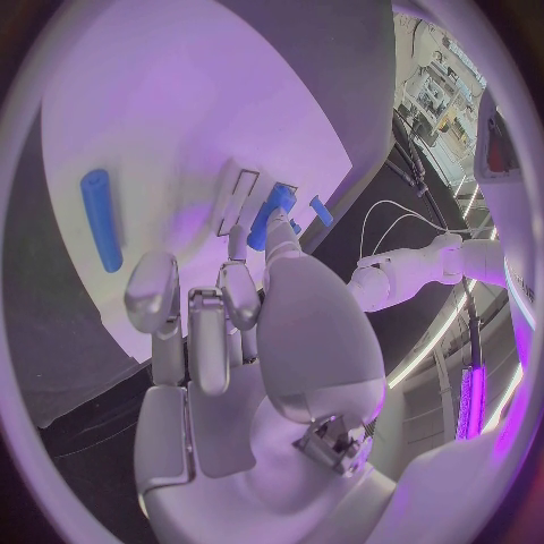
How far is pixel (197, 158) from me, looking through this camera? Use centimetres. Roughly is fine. ~8 cm.
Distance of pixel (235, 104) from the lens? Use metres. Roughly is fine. ~0.07 m.
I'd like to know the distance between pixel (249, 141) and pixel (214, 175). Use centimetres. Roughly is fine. ~3 cm.
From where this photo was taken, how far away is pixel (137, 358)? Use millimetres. ~217 mm.
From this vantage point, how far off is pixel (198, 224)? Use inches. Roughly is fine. ~5 in.
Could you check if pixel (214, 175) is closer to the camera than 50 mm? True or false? False.
